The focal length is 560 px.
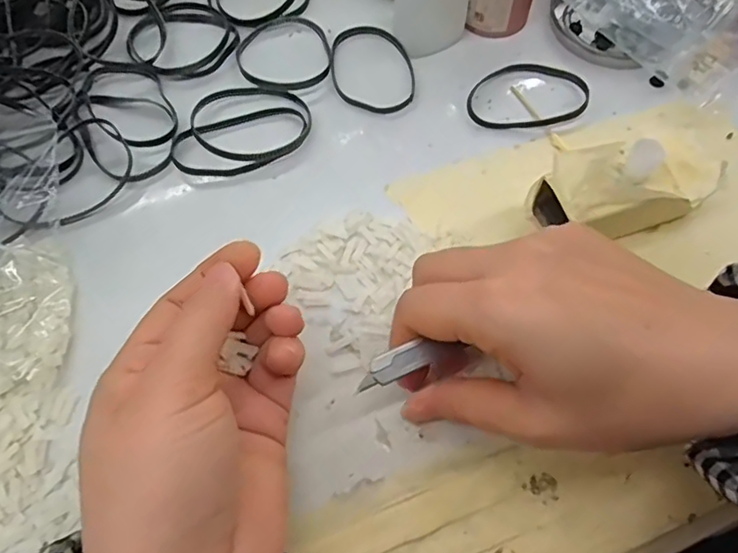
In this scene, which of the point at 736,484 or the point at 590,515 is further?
the point at 590,515

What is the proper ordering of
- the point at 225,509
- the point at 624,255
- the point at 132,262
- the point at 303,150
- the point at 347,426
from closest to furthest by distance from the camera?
1. the point at 225,509
2. the point at 624,255
3. the point at 347,426
4. the point at 132,262
5. the point at 303,150

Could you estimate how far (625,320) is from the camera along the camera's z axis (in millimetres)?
181

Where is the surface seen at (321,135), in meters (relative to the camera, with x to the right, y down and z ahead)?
(-0.026, -0.078, 0.312)

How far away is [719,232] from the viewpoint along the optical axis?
0.939 ft

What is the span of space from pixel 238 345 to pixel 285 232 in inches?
3.02

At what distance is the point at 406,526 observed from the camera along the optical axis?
0.219 m

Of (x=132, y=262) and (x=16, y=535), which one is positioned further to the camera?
(x=132, y=262)

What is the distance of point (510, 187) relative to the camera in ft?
0.980

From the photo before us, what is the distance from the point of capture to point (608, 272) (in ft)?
0.640

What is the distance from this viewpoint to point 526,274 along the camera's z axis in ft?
0.629

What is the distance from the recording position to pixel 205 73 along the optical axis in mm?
330

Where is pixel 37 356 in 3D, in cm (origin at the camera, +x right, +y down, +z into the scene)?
(-14.2, 3.4, 24.2)

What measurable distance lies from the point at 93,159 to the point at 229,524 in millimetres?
220

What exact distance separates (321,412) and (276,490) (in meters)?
0.052

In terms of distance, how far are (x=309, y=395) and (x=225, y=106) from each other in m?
0.170

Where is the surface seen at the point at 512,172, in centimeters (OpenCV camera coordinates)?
(7.7, -5.6, 30.4)

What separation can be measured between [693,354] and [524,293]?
54 mm

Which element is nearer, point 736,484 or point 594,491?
point 736,484

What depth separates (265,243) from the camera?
279 millimetres

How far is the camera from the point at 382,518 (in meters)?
0.220

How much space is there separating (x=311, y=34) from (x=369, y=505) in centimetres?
27.1

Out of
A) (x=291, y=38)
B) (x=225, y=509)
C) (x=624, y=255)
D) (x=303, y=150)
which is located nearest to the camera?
(x=225, y=509)
